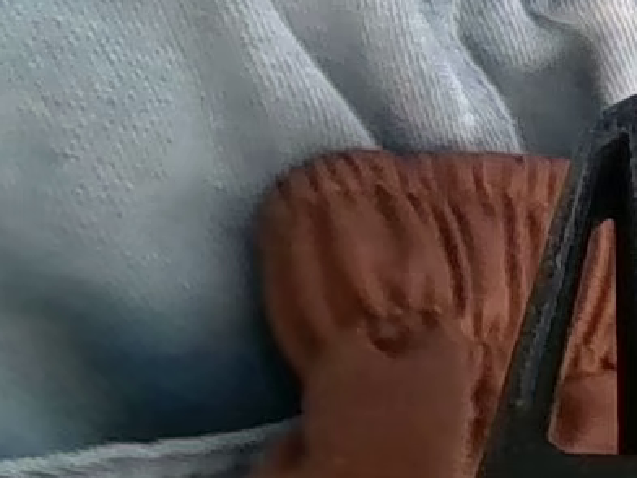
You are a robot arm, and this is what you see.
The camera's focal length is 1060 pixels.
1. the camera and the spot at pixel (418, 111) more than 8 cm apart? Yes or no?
Yes
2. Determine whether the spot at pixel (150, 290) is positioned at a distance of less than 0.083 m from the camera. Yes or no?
No
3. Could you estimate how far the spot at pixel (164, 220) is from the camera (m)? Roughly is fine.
That's 0.16 m.
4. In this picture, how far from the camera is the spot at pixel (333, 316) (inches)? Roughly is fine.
That's 6 in.
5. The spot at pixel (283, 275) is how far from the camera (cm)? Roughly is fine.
Depth: 16 cm.
